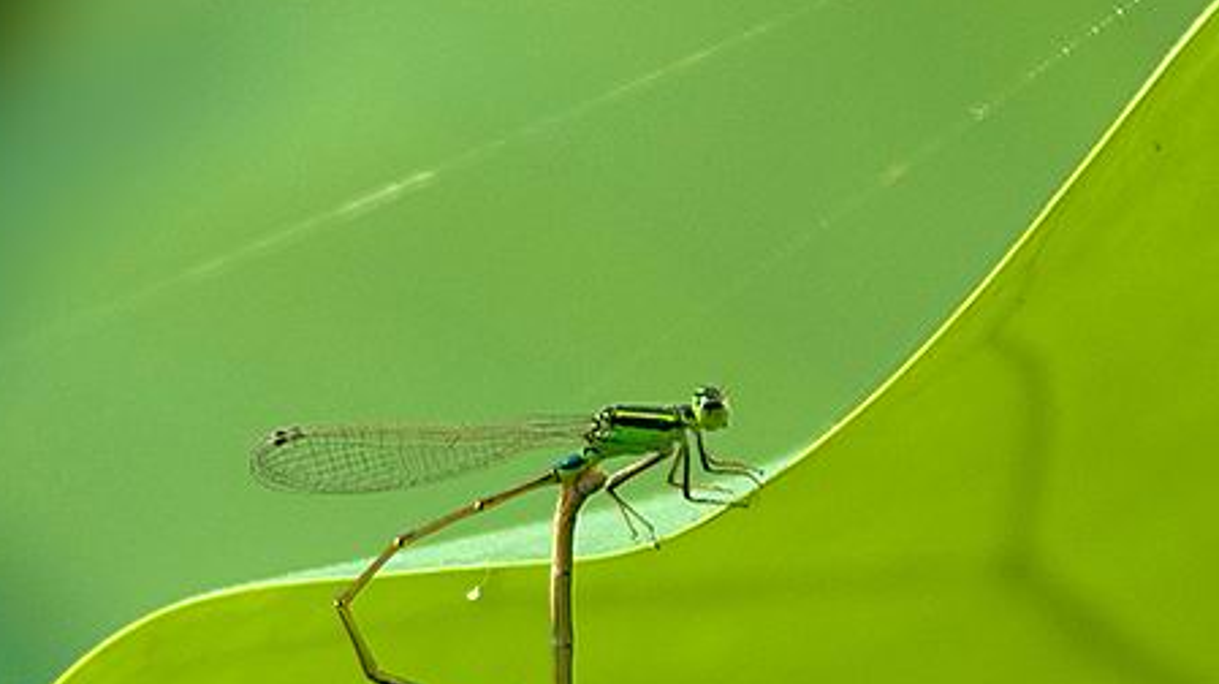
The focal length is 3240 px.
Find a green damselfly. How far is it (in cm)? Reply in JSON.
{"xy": [495, 446], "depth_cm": 16.6}
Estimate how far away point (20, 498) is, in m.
0.178
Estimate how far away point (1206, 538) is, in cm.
12.2
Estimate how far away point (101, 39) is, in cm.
21.5
